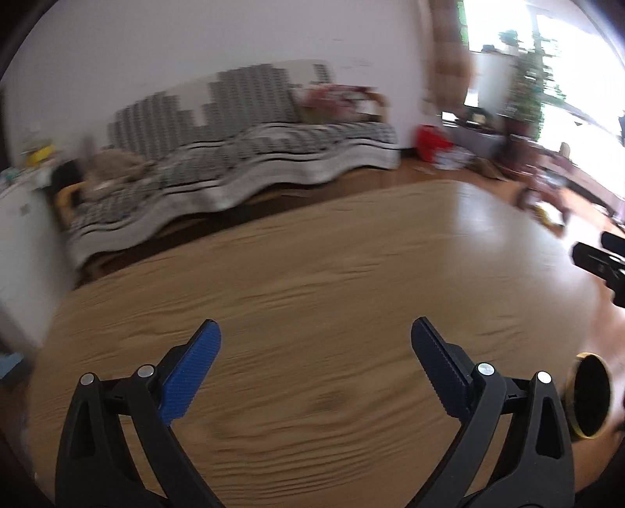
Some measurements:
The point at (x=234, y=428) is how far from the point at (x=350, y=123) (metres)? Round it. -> 1.21m
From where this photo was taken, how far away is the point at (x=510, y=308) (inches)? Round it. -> 9in
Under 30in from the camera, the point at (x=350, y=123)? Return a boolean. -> False
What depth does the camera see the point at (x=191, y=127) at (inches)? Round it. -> 44in
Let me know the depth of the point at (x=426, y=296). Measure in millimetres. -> 284mm
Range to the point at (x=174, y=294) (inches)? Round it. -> 13in
